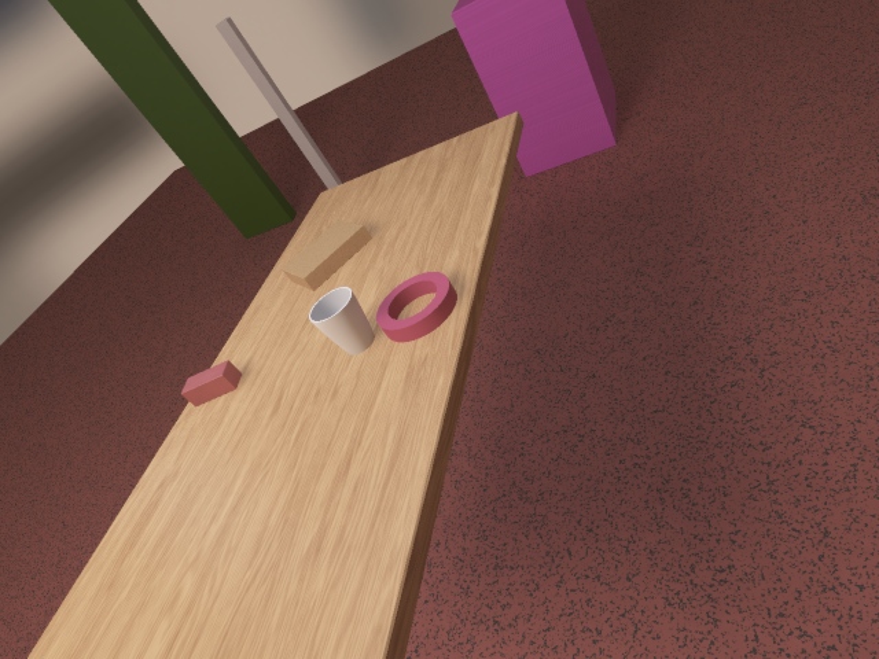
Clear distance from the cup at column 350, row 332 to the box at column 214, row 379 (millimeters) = 197
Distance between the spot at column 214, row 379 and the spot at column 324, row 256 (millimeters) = 283
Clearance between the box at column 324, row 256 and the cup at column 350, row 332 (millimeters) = 208
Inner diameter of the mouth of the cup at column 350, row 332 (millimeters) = 63
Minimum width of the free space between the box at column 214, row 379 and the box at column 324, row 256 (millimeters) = 188
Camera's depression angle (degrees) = 33
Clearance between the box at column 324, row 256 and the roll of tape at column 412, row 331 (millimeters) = 230
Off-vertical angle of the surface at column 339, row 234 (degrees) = 90
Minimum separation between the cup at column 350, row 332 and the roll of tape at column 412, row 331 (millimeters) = 12
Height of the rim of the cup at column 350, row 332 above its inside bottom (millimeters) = 72
